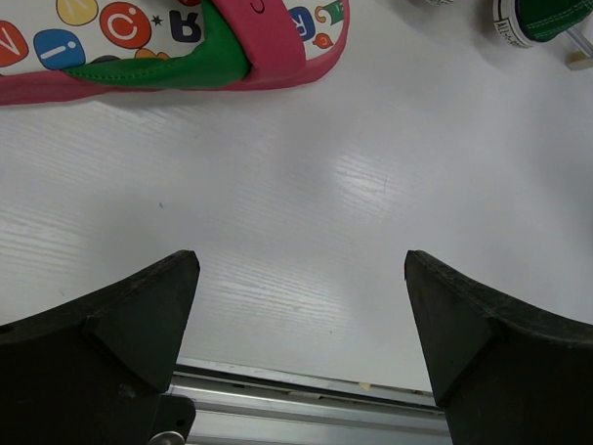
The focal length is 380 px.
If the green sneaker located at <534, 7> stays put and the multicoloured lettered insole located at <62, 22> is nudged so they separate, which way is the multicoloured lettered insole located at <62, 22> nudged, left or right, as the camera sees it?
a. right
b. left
b.
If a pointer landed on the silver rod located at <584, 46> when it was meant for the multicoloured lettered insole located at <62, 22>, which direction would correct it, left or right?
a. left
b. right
a.
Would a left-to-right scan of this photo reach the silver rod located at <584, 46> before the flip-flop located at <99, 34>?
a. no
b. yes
a.
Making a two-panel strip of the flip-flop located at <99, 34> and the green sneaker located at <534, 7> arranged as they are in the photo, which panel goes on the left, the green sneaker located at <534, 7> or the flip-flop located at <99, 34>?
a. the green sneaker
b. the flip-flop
b.
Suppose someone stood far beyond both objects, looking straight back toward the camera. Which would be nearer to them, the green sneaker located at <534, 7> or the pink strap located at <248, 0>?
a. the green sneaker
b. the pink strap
a.
